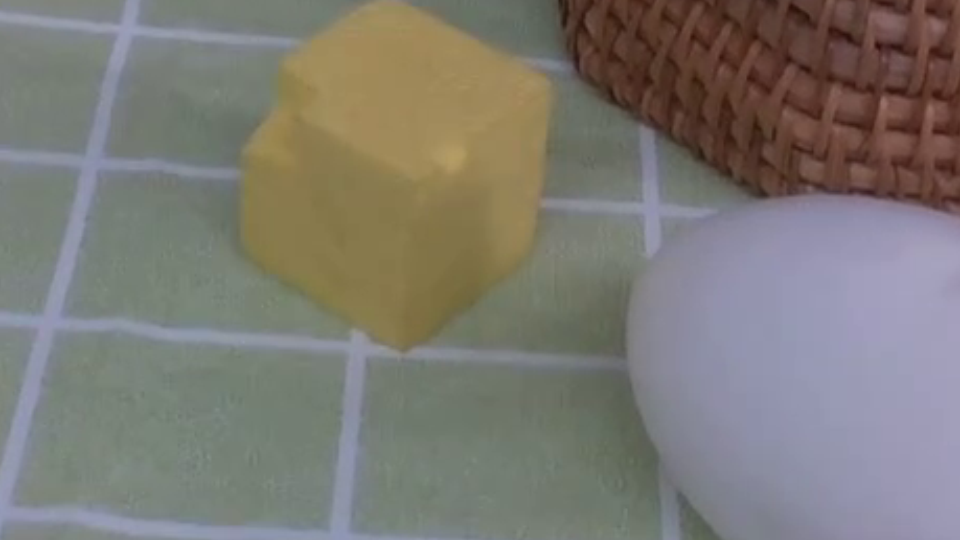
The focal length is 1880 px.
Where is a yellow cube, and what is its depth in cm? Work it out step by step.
Pixel: (390, 162)
Edges: (330, 310), (467, 35)
Size in the image = sqrt((467 - 330)**2 + (310 - 35)**2) = 307 px
True size ~ 4.6 cm
Distance from the camera = focal length * true size / size in the image = 1880 * 4.6 / 307 = 28.2 cm
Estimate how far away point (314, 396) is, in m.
0.28
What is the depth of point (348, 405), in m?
0.28
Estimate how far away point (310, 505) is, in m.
0.27
